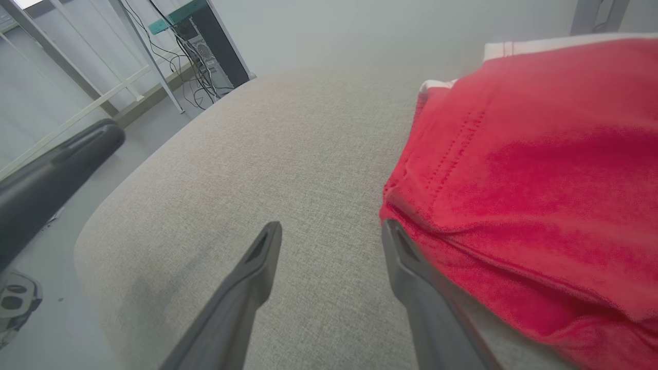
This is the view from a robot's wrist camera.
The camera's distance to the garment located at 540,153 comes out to 4in.
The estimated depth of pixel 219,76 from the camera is 58in.
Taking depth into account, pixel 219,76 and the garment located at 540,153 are 67in apart.
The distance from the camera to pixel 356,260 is 6in.
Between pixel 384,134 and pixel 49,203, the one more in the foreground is pixel 49,203.
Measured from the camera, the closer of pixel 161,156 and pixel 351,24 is pixel 161,156.
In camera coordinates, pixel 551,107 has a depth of 4in.
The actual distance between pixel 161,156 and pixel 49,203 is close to 13in.
